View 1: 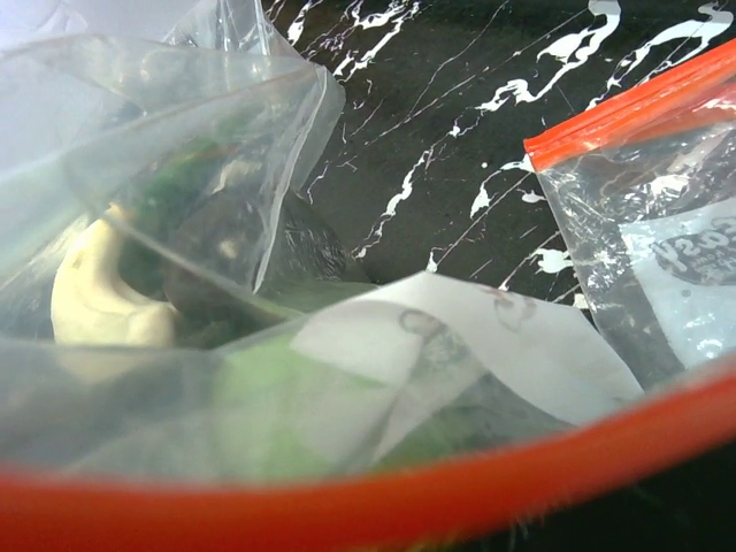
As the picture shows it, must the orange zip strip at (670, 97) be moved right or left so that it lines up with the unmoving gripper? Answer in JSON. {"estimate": "left"}
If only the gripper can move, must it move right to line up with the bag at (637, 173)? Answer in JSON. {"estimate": true}
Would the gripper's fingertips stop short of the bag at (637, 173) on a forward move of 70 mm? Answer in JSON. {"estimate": false}
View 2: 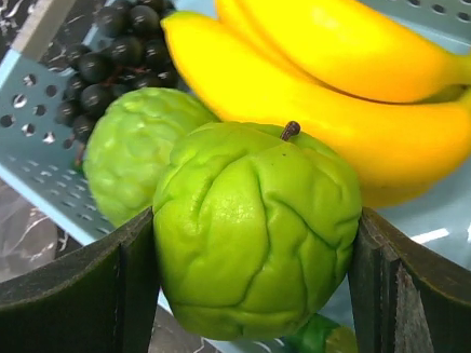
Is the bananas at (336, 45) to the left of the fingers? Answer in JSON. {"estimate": false}
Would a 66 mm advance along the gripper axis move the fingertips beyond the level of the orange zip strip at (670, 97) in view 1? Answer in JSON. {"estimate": true}
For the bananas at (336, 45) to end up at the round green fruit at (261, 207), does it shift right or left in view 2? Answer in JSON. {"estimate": "left"}
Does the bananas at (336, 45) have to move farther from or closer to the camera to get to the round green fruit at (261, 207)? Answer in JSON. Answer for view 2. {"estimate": "closer"}
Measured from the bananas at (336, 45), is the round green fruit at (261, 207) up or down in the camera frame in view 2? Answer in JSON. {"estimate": "down"}
